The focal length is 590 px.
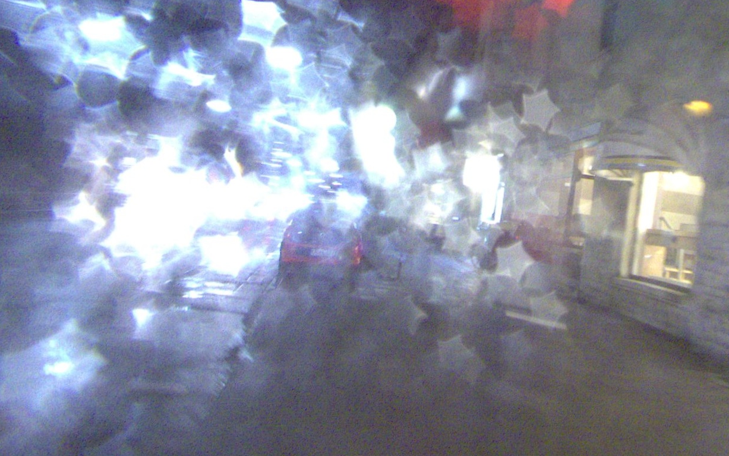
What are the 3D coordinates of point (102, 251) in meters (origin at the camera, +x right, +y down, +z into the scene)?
(-4.88, 0.41, 11.94)

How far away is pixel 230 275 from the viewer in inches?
437

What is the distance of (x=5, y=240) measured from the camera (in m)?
11.7

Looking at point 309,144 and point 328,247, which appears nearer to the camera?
point 328,247

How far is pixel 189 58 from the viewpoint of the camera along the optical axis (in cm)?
5050

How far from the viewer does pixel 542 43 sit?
6.00 ft

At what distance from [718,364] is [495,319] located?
2.92 metres

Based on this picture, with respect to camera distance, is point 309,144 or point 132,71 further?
point 132,71

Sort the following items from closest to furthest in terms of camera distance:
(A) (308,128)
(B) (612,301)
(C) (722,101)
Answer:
(C) (722,101)
(B) (612,301)
(A) (308,128)

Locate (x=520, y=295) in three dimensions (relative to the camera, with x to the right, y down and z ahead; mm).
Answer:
(2996, 1251, 10927)

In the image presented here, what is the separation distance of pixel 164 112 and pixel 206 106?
19.0 m

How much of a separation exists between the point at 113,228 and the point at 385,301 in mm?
10483

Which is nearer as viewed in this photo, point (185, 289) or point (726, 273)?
point (726, 273)

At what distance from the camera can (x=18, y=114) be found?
5108 centimetres

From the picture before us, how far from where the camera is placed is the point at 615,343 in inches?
283

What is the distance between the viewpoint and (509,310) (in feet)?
29.7

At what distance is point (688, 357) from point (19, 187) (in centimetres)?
3605

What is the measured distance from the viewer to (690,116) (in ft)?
26.3

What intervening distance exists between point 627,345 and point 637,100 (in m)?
5.03

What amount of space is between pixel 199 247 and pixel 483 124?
9.52 m

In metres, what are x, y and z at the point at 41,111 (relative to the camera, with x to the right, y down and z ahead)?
(-27.41, -9.69, 54.77)

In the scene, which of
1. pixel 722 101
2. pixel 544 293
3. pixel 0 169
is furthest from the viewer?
pixel 0 169

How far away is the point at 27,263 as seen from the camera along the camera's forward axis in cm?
965
